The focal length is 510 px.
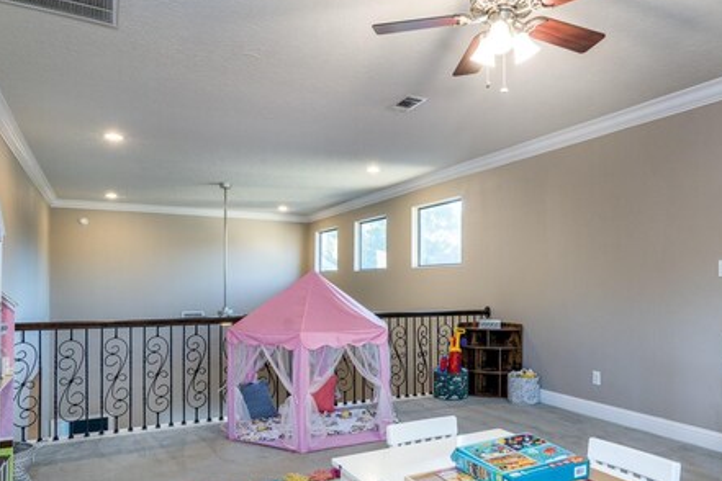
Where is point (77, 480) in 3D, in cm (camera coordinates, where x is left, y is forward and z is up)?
(181, 336, -155)

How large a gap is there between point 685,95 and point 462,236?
301 centimetres

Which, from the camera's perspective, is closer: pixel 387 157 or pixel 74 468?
pixel 74 468

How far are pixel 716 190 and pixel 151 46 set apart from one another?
4003 millimetres

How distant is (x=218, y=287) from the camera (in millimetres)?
9898

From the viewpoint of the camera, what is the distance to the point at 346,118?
4.59 metres

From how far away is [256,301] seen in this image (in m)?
10.3

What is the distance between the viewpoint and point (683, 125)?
3.86 metres

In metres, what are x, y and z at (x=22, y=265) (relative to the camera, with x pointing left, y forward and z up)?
(3.61, 5.82, -0.29)

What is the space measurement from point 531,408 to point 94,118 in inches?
190

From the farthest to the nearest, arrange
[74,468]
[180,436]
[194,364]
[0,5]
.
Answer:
[194,364]
[180,436]
[74,468]
[0,5]

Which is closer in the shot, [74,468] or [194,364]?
[74,468]

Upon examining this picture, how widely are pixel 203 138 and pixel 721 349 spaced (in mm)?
4900

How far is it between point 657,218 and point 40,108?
16.8 feet

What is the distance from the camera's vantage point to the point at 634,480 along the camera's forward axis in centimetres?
140

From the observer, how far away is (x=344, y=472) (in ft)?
5.52

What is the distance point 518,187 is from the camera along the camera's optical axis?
5.48 metres

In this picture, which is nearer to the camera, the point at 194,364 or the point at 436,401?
the point at 436,401

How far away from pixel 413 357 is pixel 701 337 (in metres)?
3.72

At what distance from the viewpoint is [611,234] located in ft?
14.5

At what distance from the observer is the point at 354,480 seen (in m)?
1.62

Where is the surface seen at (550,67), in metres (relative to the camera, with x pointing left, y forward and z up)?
(-1.29, 3.44, 1.16)

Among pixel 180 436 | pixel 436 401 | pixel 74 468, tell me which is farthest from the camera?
pixel 436 401
